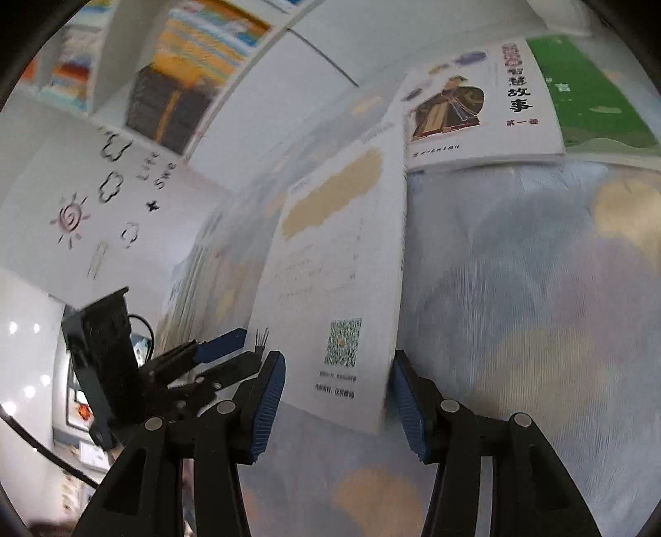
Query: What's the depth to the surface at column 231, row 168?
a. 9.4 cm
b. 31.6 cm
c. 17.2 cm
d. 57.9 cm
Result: d.
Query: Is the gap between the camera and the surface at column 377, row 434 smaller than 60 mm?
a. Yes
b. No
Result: b.
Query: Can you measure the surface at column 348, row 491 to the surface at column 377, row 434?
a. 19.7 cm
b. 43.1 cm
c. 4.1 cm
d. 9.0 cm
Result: c.
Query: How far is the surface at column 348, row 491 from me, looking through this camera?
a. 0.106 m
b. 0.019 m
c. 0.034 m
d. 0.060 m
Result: a.
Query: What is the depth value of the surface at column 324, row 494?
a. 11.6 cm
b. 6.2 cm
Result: a.
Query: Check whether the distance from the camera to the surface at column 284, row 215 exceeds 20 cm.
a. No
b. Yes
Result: b.
